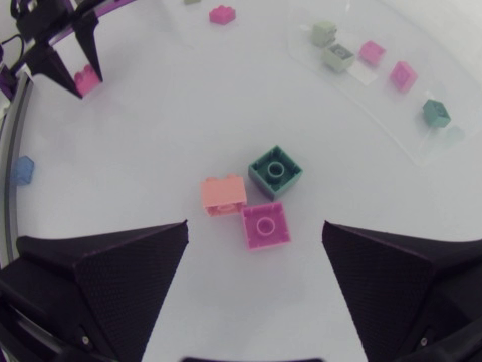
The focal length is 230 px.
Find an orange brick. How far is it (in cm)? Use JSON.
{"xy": [222, 193], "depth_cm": 16.0}
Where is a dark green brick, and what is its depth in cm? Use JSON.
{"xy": [275, 172], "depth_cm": 18.9}
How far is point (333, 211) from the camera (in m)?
0.190
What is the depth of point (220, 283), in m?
0.160
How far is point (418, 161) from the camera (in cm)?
21.8
